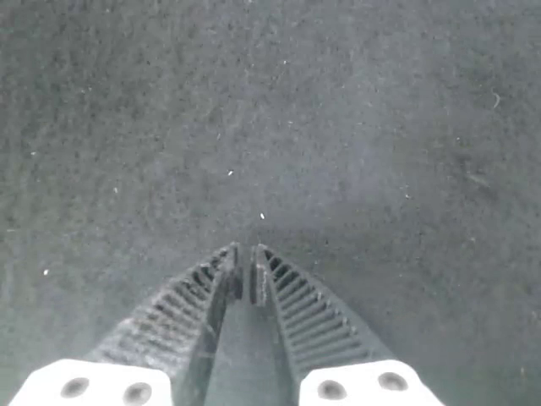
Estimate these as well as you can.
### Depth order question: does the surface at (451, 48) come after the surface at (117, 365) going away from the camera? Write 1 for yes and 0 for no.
1

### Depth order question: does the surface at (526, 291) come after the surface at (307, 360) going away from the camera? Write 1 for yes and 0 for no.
1

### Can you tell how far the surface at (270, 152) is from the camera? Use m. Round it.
0.15 metres

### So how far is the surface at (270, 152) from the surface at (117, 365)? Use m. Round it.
0.10 metres

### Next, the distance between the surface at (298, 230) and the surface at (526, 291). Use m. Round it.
0.09 metres

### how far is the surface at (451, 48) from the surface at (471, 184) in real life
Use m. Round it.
0.05 metres

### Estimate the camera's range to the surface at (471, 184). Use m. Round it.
0.15 metres

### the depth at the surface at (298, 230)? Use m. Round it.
0.15 metres

